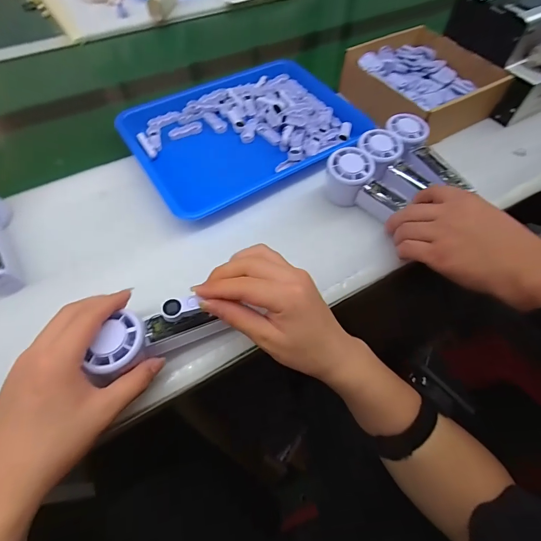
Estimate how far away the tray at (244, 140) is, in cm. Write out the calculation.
Opposite edges: (150, 181), (335, 92)
Actual size ≈ 32.4 cm
Apparent size = sqrt((335 - 150)^2 + (181 - 92)^2) = 205 px
Focal length ≈ 330 px
Distance from the camera = focal length * actual size / apparent size = 330 * 32.4 / 205 = 52.2 cm
